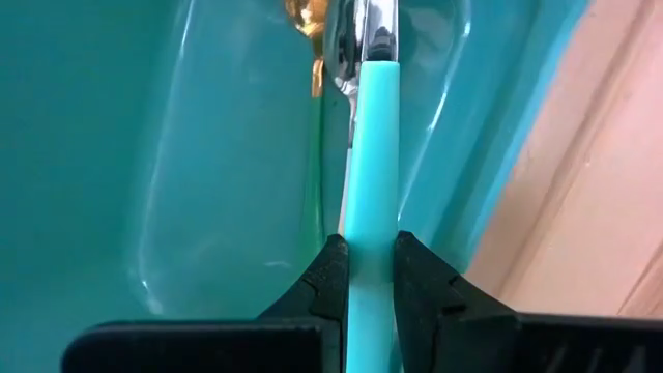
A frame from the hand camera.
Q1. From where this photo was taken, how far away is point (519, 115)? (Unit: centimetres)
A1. about 16.1 cm

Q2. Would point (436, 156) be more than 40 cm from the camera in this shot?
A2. no

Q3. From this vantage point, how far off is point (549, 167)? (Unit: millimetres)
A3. about 162 mm

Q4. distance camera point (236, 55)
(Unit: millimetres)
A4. about 181 mm

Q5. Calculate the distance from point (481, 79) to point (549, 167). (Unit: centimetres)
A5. about 5.4 cm

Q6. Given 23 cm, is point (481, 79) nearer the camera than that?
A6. yes

